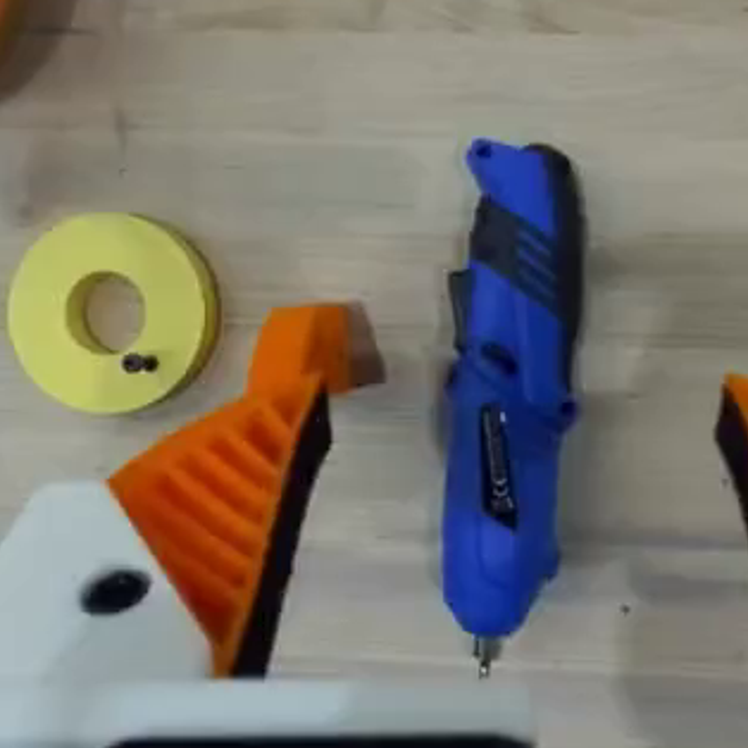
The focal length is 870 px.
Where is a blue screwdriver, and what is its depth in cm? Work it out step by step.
Position in the image: (515, 291)
Opposite edges: (501, 640), (521, 150)
Apparent size = √((521 − 501)² + (640 − 150)²) = 490 px
True size ≈ 19.8 cm
Distance from the camera = focal length × true size / apparent size = 870 × 19.8 / 490 = 35.2 cm
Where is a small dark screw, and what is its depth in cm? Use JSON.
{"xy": [139, 363], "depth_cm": 36.8}
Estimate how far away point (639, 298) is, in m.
0.38
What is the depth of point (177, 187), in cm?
39.2
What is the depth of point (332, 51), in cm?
38.7
